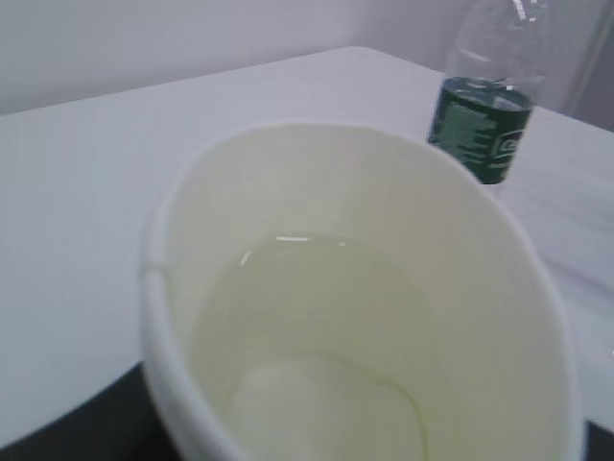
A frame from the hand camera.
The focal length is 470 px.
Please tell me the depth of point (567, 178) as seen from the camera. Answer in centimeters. 38.9 cm
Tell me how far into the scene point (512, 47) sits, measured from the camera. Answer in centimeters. 27.6 cm
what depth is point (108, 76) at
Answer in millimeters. 438 mm
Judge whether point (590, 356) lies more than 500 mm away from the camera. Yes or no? No
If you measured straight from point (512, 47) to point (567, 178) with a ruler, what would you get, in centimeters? 16.1 cm
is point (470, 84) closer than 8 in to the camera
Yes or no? No
